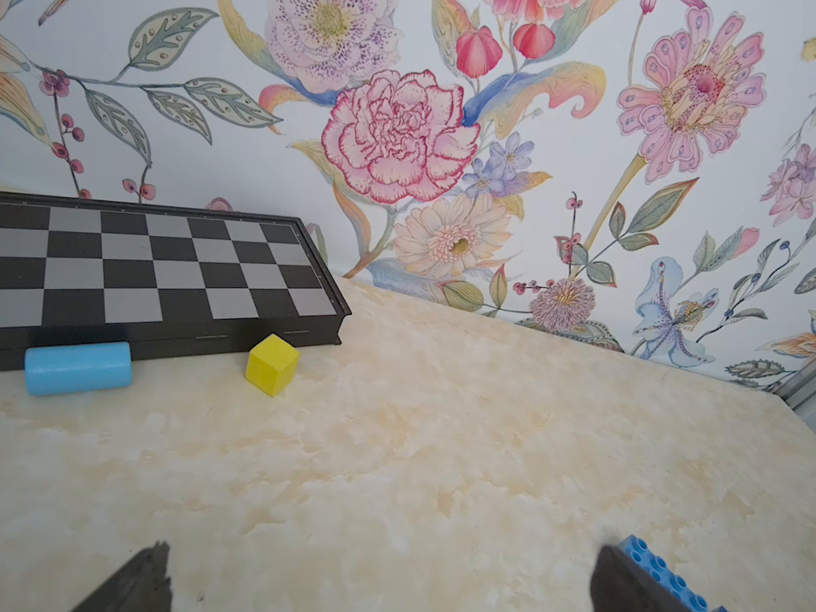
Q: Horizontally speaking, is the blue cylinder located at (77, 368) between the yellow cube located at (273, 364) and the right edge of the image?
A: No.
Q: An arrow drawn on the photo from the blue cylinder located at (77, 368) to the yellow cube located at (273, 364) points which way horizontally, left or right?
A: Right.
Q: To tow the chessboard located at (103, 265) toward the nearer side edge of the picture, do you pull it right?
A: No.
